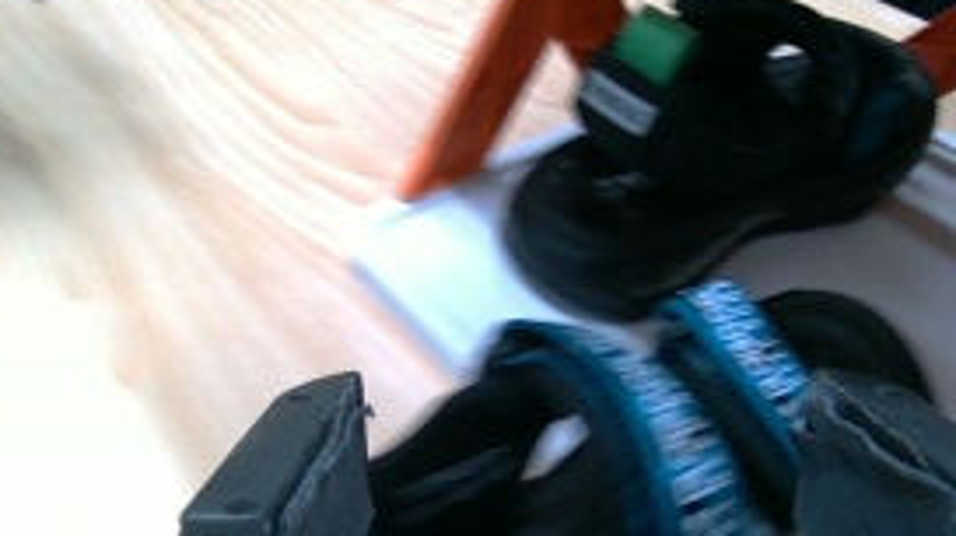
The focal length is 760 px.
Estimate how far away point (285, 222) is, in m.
0.30
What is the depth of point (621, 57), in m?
0.22
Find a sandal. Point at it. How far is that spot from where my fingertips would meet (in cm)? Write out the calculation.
Where the fingertips would meet: at (580, 412), depth ≈ 11.2 cm
Sandal: at (754, 110), depth ≈ 25.2 cm
Ahead = object depth − fingertip depth = 25.2 − 11.2 = 14.0 cm
Right of the fingertips ≈ 6.9 cm
Down from the fingertips ≈ -9.2 cm
Straight-line distance = √(ahead² + right² + down²) = √(14.0² + 6.9² + (-9.2)²) = 18.1 cm
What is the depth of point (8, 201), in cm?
30.5
